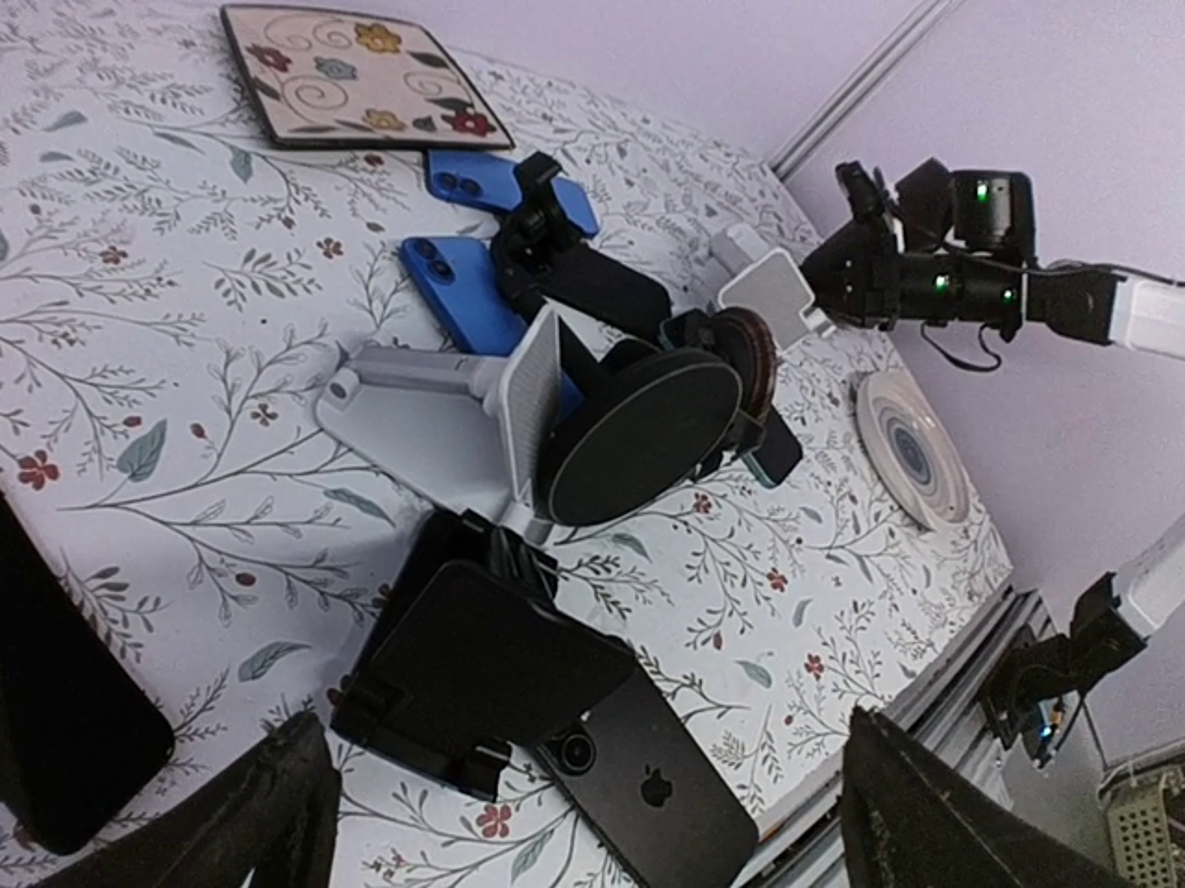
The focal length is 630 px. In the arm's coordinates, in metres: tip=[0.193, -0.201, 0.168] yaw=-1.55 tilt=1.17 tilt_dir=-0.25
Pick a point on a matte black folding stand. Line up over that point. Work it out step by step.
Matte black folding stand: pixel (482, 657)
Spot straight below the gripper: (357, 788)
Offset right in the picture ≈ 0.018 m
Offset up in the picture ≈ 0.043 m
Picture right, in the arm's axes = (cos(yaw), sin(yaw)) = (cos(-1.55), sin(-1.55)) = (0.021, -1.000)
Picture up, in the arm's axes = (-sin(yaw), cos(yaw)) = (1.000, 0.021)
Move = offset right × picture right + offset up × picture up = 0.018 × (0.021, -1.000) + 0.043 × (1.000, 0.021) = (0.043, -0.017) m
New position = tip + move = (0.193, -0.201) + (0.043, -0.017) = (0.236, -0.218) m
Distance to move = √(0.043² + (-0.017)²) = 0.046 m
Lined up before the move (within 0.02 m)? 0.046 ≥ 0.02, so no
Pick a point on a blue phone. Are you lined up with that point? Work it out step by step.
Blue phone: pixel (460, 293)
Spot straight below the gripper: (357, 788)
Offset right in the picture ≈ 0.006 m
Offset up in the picture ≈ 0.266 m
Picture right, in the arm's axes = (cos(yaw), sin(yaw)) = (cos(-1.55), sin(-1.55)) = (0.021, -1.000)
Picture up, in the arm's axes = (-sin(yaw), cos(yaw)) = (1.000, 0.021)
Move = offset right × picture right + offset up × picture up = 0.006 × (0.021, -1.000) + 0.266 × (1.000, 0.021) = (0.266, 0.000) m
New position = tip + move = (0.193, -0.201) + (0.266, 0.000) = (0.459, -0.201) m
Distance to move = √(0.266² + 0.000²) = 0.266 m
Lined up (within 0.02 m)? 0.266 ≥ 0.02, so no
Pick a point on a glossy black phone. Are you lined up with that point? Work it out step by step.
Glossy black phone: pixel (648, 796)
Spot straight below the gripper: (357, 788)
Offset right in the picture ≈ 0.129 m
Offset up in the picture ≈ 0.007 m
Picture right, in the arm's axes = (cos(yaw), sin(yaw)) = (cos(-1.55), sin(-1.55)) = (0.021, -1.000)
Picture up, in the arm's axes = (-sin(yaw), cos(yaw)) = (1.000, 0.021)
Move = offset right × picture right + offset up × picture up = 0.129 × (0.021, -1.000) + 0.007 × (1.000, 0.021) = (0.010, -0.129) m
New position = tip + move = (0.193, -0.201) + (0.010, -0.129) = (0.203, -0.330) m
Distance to move = √(0.010² + (-0.129)²) = 0.129 m
Lined up (within 0.02 m)? 0.129 ≥ 0.02, so no
